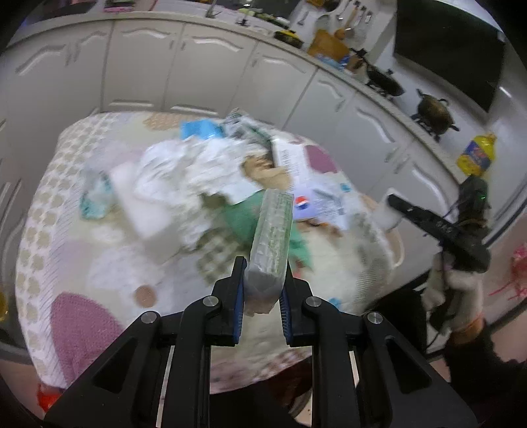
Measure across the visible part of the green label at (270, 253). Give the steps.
Actual size ≈ 1.9 cm
Edges: (251, 249), (288, 258)
Apparent size = √((288 - 251)² + (258 - 249)²) = 38 px
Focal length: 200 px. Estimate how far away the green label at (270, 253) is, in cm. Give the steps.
Distance from the camera = focal length · actual size / apparent size = 200 · 1.9 / 38 = 10.0 cm
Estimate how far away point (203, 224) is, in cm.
19.2
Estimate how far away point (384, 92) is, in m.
0.948
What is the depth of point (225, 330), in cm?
6.5
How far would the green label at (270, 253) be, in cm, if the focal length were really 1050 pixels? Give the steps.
Distance from the camera = focal length · actual size / apparent size = 1050 · 1.9 / 38 = 52.5 cm
